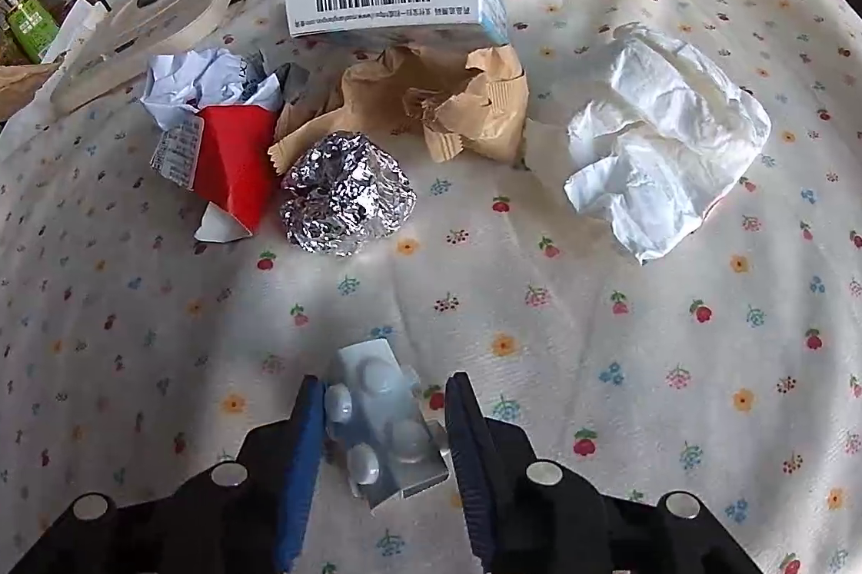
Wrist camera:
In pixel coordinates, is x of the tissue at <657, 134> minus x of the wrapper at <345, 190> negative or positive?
positive

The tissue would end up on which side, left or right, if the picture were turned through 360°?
right

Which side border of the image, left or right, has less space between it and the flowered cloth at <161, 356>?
left

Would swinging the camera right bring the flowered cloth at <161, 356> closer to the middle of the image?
no

